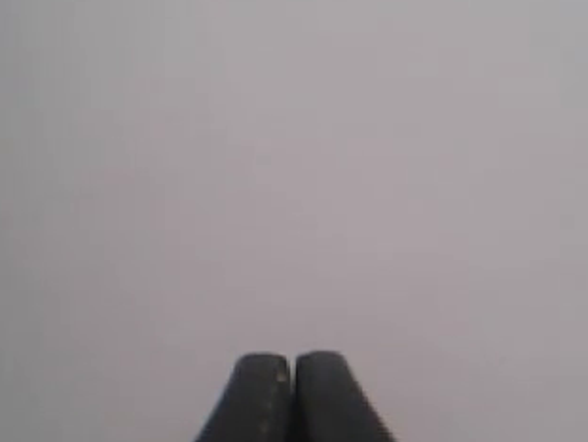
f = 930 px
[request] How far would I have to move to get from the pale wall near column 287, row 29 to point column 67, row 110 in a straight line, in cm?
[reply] 13.6 cm
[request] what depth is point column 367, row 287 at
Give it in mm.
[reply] 550 mm
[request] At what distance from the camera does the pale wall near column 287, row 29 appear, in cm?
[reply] 51.5 cm
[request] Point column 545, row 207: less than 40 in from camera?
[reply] yes
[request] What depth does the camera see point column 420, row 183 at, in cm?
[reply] 53.2 cm
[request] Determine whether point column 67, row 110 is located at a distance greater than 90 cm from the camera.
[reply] no
